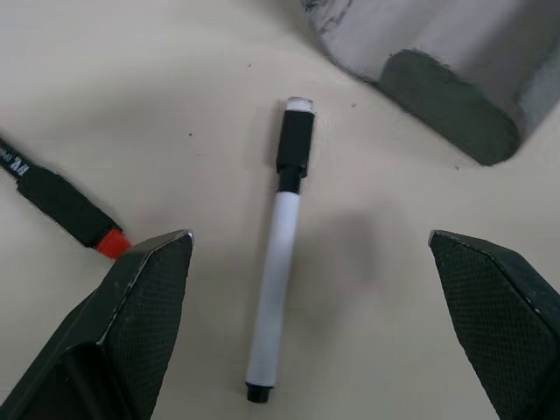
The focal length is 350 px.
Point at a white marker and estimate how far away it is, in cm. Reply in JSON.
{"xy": [294, 146], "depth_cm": 13.0}
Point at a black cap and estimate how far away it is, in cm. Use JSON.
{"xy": [257, 394], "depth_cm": 11.3}
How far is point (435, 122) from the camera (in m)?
0.14
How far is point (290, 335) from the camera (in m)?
0.12
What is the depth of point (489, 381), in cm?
7.3
